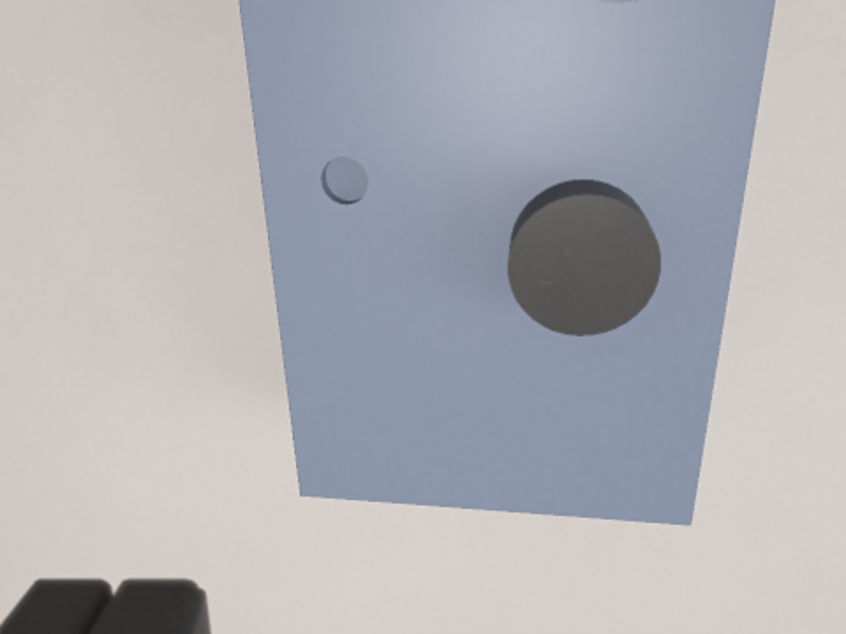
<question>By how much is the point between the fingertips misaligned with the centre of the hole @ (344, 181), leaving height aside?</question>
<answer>~3.5 centimeters</answer>
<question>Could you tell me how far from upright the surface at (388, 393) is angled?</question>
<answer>~90 degrees</answer>
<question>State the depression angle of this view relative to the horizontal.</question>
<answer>~65 degrees</answer>
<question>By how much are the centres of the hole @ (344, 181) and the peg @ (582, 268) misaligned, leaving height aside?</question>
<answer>~5.0 centimeters</answer>
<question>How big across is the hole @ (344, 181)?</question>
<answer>~1.0 centimeters</answer>
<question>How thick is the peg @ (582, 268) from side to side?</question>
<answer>~2.8 centimeters</answer>
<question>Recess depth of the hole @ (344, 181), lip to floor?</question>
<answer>~0.3 centimeters</answer>
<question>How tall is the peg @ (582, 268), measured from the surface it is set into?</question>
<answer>~1.2 centimeters</answer>
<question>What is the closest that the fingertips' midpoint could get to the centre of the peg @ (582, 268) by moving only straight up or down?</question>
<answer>~5.9 centimeters</answer>
